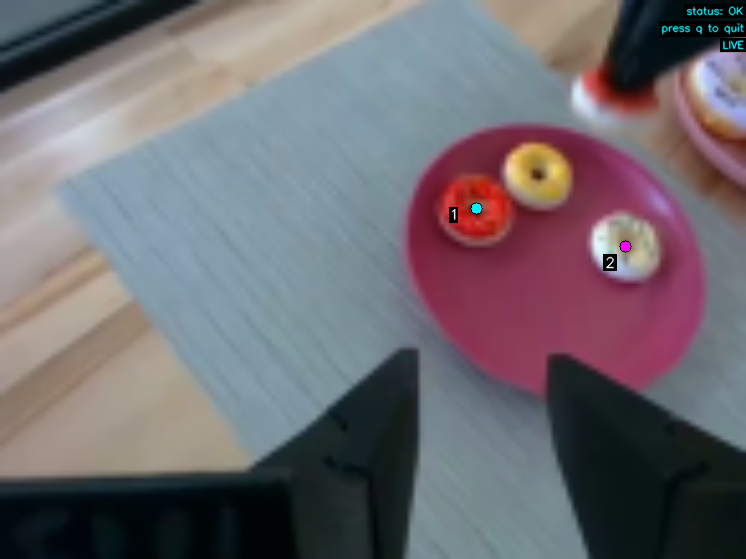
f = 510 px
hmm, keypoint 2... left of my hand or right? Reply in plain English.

Right for keypoint 2.

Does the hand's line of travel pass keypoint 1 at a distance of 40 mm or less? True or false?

True

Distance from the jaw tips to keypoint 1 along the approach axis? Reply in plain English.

Around 249 mm forward.

